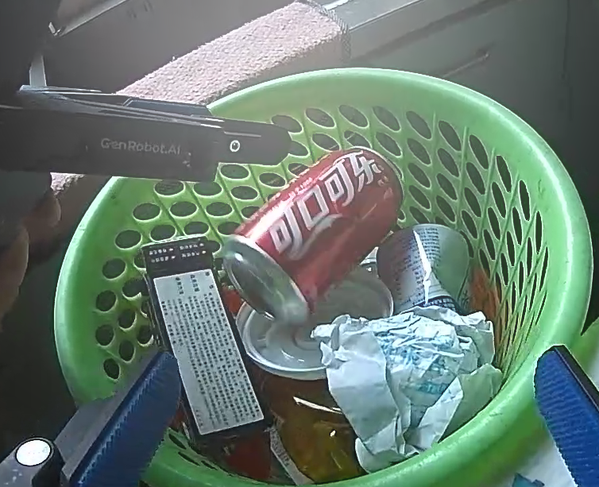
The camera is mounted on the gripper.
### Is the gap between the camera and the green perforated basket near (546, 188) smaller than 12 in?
yes

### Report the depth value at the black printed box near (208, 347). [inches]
around 10.3 in

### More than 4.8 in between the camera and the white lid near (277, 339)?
yes

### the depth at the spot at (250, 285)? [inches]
around 10.4 in

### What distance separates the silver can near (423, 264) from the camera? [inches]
around 11.1 in

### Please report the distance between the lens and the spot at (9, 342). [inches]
around 15.8 in

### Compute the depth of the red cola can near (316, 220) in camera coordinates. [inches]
around 10.3 in

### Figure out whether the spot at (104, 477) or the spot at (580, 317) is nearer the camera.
the spot at (104, 477)

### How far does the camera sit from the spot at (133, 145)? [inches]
around 5.9 in

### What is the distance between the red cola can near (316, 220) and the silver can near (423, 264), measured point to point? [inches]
around 2.8 in

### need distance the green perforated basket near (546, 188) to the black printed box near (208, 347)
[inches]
around 7.6 in

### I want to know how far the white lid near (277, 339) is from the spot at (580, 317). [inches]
around 6.4 in

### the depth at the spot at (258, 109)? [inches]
around 12.6 in

